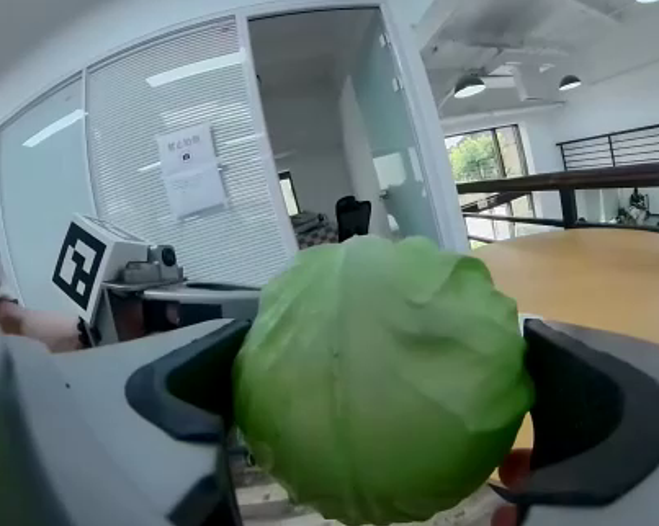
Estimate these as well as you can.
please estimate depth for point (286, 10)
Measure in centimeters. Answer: ~102.8 centimetres
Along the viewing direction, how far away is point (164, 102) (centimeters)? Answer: ~112.1 centimetres
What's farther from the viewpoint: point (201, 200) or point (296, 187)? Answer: point (296, 187)
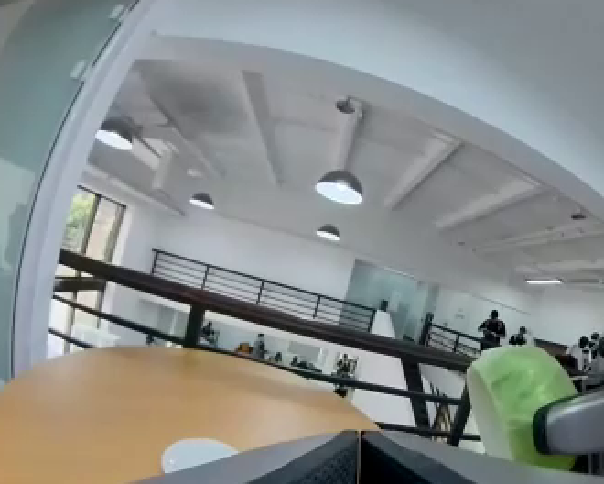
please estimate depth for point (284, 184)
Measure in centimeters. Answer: ~740.8 centimetres
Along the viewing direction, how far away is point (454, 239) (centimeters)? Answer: ~671.2 centimetres
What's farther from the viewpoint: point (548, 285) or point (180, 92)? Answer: point (548, 285)
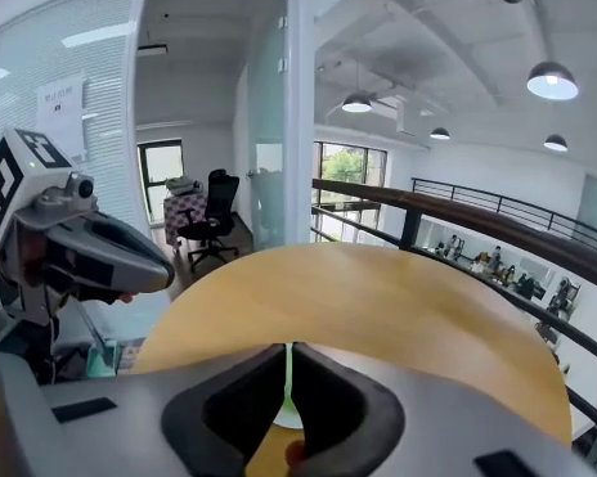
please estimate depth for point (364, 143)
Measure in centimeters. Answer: ~549.6 centimetres
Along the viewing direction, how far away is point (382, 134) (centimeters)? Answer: ~515.4 centimetres
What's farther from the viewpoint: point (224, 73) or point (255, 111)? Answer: point (224, 73)
